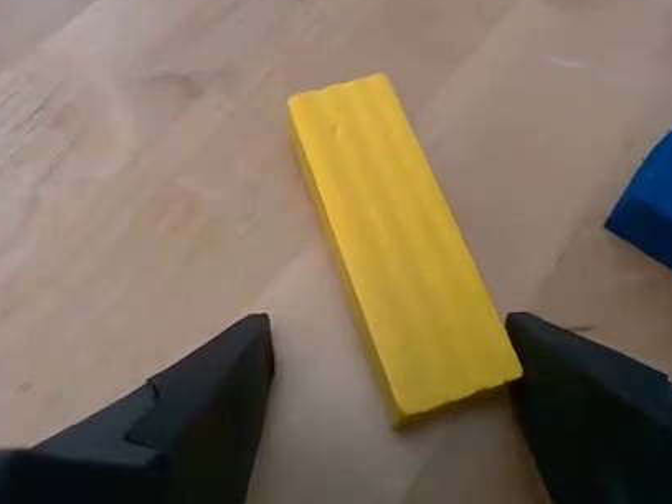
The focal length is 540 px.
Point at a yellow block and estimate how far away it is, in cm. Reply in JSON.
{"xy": [435, 336], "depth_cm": 9.8}
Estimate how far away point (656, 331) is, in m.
0.11
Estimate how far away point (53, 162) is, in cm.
12.5
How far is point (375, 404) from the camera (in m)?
0.10
